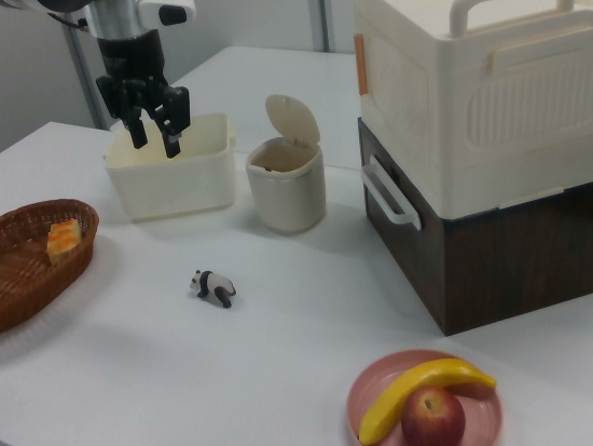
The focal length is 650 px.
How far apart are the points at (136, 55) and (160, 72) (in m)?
0.041
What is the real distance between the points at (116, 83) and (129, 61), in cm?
7.5
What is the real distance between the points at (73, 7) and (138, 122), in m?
0.238
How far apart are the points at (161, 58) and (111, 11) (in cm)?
9.1
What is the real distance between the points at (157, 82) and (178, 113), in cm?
4.6
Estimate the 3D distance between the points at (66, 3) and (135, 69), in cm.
13.8
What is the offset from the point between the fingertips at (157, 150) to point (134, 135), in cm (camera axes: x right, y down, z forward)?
-3.2, -2.0, -0.5
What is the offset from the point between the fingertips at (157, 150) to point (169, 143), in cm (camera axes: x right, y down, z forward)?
2.4, -0.7, -3.5
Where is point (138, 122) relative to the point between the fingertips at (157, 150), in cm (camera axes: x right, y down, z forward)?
-2.6, -3.9, -0.3
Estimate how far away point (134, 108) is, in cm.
88.0
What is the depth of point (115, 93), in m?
0.888
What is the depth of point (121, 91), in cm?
84.8
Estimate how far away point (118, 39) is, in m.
0.784
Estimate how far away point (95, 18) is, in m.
0.760
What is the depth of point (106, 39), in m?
0.793
